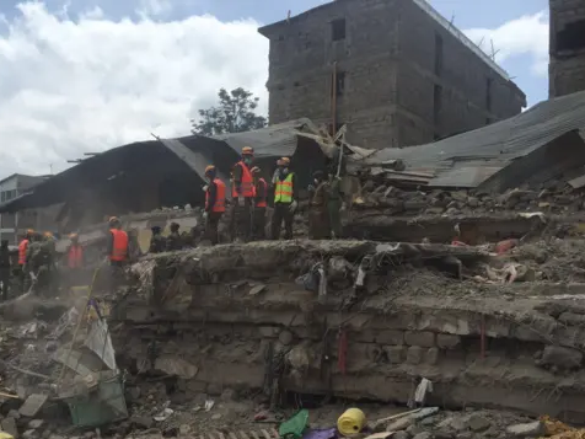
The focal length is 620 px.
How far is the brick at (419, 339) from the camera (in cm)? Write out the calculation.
Edges: (404, 338), (435, 339)
Physical size ~ 33.8 cm
Size in the image = sqrt((435 - 404)**2 + (339 - 338)**2) = 31 px
Depth = focal length * physical size / size in the image = 620 * 33.8 / 31 = 676.0 cm
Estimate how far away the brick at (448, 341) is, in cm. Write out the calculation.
Edges: (436, 340), (460, 342)
Physical size ~ 25.5 cm
Size in the image = sqrt((460 - 436)**2 + (342 - 340)**2) = 24 px
Depth = focal length * physical size / size in the image = 620 * 25.5 / 24 = 658.8 cm
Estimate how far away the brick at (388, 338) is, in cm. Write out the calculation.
Edges: (376, 337), (403, 337)
Physical size ~ 31.5 cm
Size in the image = 403 - 376 = 27 px
Depth = focal length * physical size / size in the image = 620 * 31.5 / 27 = 723.3 cm
